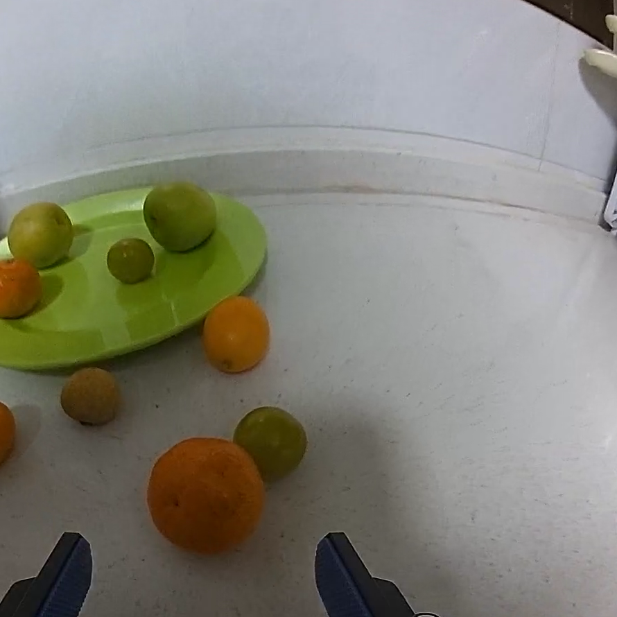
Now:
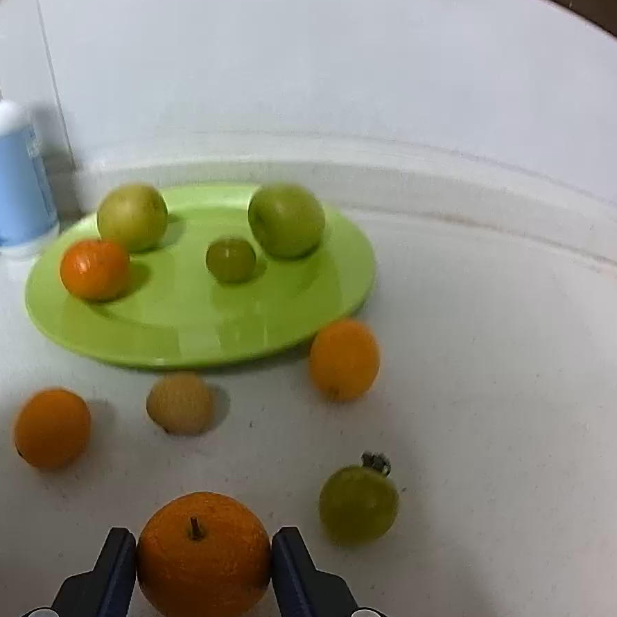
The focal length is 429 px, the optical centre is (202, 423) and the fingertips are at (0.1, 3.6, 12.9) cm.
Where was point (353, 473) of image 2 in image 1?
[257, 416]
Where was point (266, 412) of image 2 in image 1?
[170, 392]
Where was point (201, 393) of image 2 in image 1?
[106, 383]
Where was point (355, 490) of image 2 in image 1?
[260, 432]
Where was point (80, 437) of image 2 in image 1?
[8, 440]
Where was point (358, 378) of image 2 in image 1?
[249, 349]
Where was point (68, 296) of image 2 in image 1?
out of view
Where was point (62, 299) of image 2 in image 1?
out of view
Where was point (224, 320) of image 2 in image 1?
[131, 314]
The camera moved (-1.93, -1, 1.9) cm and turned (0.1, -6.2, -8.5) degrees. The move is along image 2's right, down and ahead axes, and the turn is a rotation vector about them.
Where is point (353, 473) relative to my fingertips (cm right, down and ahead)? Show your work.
Same point in image 1: (257, 416)
Lens distortion: too large to triangulate
Estimated depth ≈ 14.0 cm
Right of the camera ≈ 5.2 cm
Down from the camera ≈ 1.7 cm
From the fingertips = (right, down, depth) - fingertips = (5.2, 1.7, 14.0) - (0.1, 3.6, 12.9) = (5.1, -1.9, 1.1) cm
If I closed now, would that point be between the fingertips? no
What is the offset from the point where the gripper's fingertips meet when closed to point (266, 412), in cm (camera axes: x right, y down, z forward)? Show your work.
Same point in image 1: (170, 392)
Lens distortion: small
Without the rotation = (170, 392) rotated by (-0.1, 6.2, 8.5) degrees = (221, 392)
Shift in x = 221 - 266 = -45 px
Pixels from centre = 221 - 202 = 19 px
Depth = (focal length · move right - pixels from centre · move ahead) / shift = (429 · (-1.93) - 19 · 1.9) / (-45) = (-827.97 - 36.1) / (-45) = -864.07 / (-45) = 19.2 cm
Right of the camera = (x - centre x) · depth / focal length = (266 - 202) · 19.2 / 429 = 2.9 cm
Down from the camera = (y - centre y) · depth / focal length = (412 - 423) · 19.2 / 429 = -0.5 cm
From the fingertips = (right, down, depth) - fingertips = (2.9, -0.5, 19.2) - (0.1, 3.6, 12.9) = (2.8, -4.1, 6.3) cm
If I closed now, would that point be between the fingertips? no
